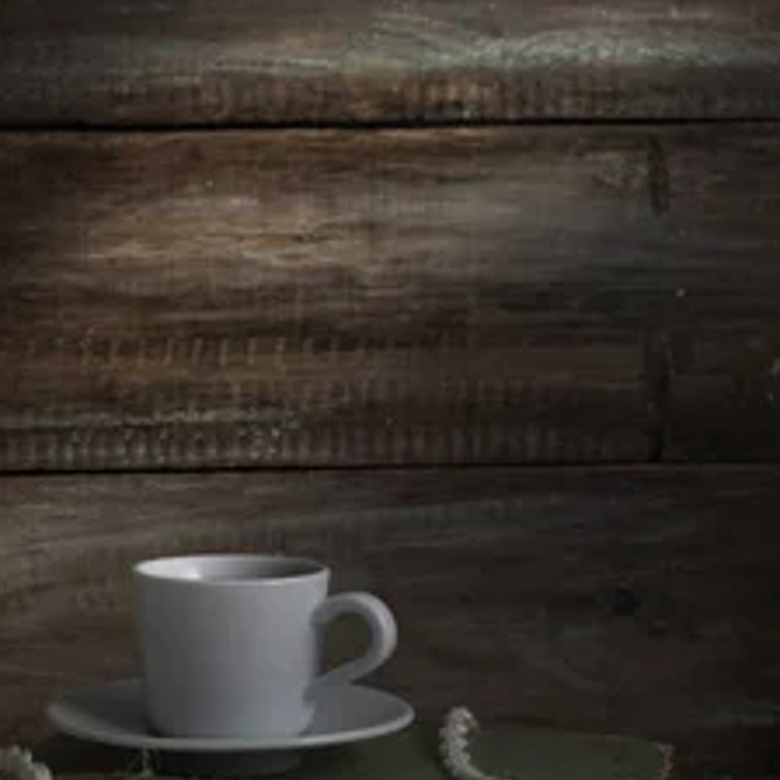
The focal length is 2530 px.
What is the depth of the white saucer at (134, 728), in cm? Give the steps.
Opposite edges: (48, 717), (414, 721)
True span ≈ 16.8 cm
Span in pixels = √((414 − 48)² + (721 − 717)²) = 366 px
Depth = focal length × true span / span in pixels = 2530 × 16.8 / 366 = 116.1 cm
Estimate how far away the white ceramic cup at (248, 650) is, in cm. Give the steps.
Opposite edges: (138, 648), (396, 648)
True span ≈ 11.5 cm
Span in pixels = 396 − 138 = 258 px
Depth = focal length × true span / span in pixels = 2530 × 11.5 / 258 = 112.8 cm
